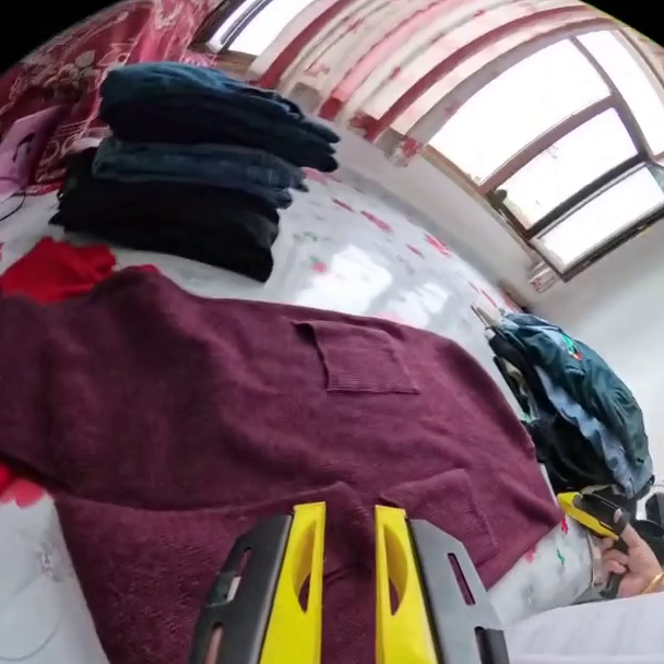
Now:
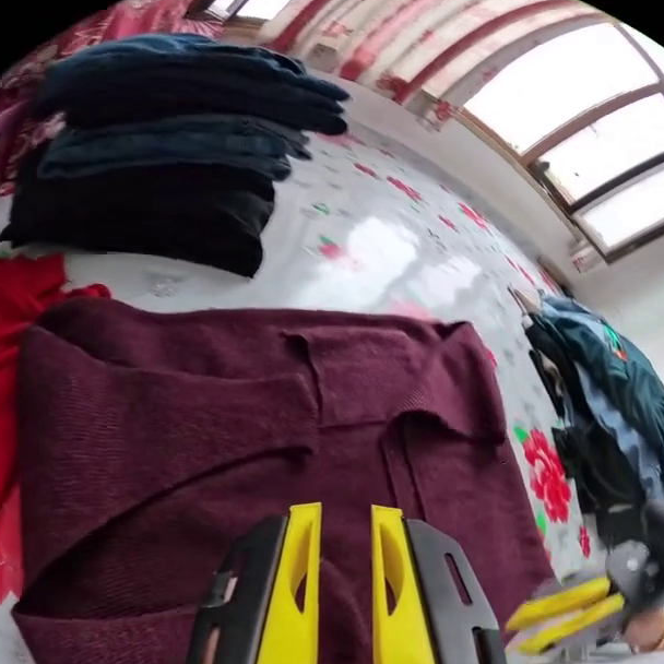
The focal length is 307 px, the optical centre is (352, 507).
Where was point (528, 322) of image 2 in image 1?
[490, 334]
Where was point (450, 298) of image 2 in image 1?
[423, 317]
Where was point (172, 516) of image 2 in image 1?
[212, 435]
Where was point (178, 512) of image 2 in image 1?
[218, 433]
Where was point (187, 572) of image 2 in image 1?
[223, 481]
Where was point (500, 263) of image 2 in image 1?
[464, 287]
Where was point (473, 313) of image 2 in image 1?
[442, 325]
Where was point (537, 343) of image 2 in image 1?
[500, 351]
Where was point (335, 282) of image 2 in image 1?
[328, 293]
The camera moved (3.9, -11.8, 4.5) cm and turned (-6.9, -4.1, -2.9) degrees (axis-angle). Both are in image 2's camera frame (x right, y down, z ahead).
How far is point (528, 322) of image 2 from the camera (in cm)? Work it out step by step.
In image 1: (490, 334)
Lens distortion: too large to triangulate
Estimated depth ≈ 84.5 cm
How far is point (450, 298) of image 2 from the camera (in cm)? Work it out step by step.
In image 1: (423, 317)
Lens distortion: too large to triangulate
Estimated depth ≈ 62.0 cm
